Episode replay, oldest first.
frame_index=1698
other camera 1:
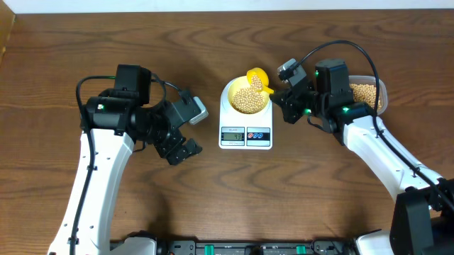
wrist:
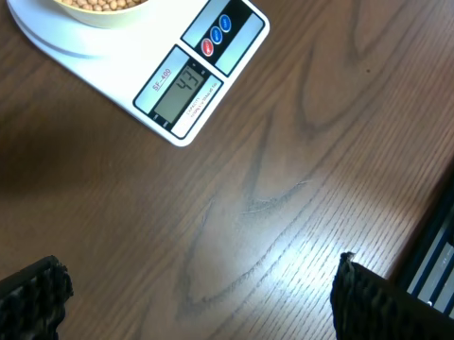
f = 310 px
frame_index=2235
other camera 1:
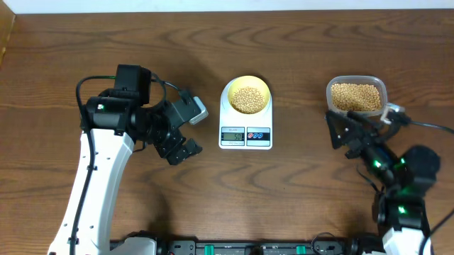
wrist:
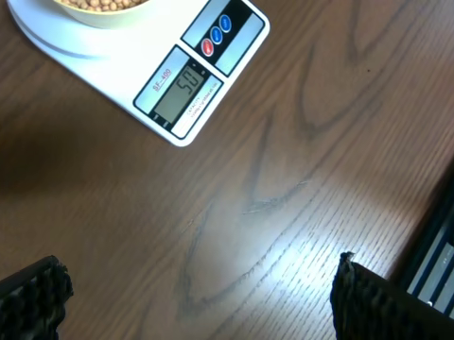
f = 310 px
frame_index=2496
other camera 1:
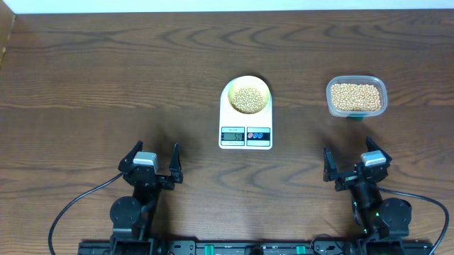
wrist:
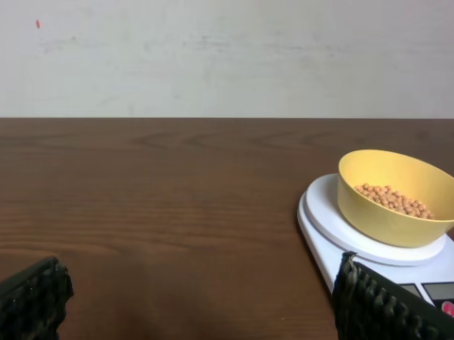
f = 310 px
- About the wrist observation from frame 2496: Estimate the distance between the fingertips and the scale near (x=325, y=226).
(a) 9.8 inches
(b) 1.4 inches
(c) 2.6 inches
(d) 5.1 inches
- (a) 9.8 inches
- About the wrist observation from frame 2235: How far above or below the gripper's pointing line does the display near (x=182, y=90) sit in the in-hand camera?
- Up 0.6 inches.
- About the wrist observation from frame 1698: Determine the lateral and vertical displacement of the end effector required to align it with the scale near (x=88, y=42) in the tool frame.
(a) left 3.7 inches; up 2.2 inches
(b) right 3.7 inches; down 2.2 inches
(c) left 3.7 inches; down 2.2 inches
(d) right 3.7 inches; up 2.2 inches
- (a) left 3.7 inches; up 2.2 inches
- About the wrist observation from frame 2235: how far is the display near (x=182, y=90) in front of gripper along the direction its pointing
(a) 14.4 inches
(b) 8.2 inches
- (b) 8.2 inches
